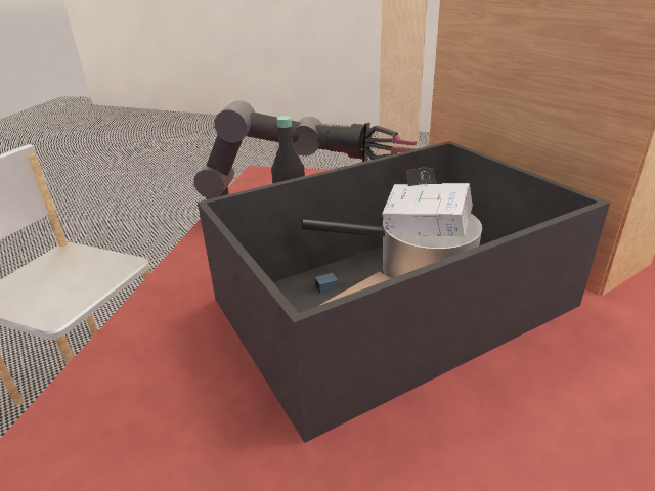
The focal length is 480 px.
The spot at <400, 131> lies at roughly 214.0 cm from the camera.
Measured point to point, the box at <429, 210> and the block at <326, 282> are 25.0 cm apart.
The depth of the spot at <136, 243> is 276.7 cm.
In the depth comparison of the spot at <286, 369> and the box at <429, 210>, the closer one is the spot at <286, 369>.
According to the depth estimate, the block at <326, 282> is 98.4 cm from the camera.
